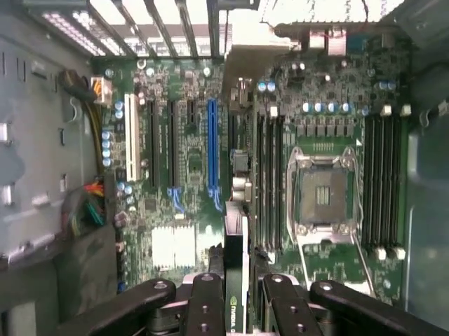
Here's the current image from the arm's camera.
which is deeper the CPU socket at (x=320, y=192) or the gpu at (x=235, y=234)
CPU socket
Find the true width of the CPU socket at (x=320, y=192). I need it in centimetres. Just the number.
7.6
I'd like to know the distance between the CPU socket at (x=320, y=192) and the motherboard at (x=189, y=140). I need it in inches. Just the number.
5.9
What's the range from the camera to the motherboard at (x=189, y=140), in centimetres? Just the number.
28.8
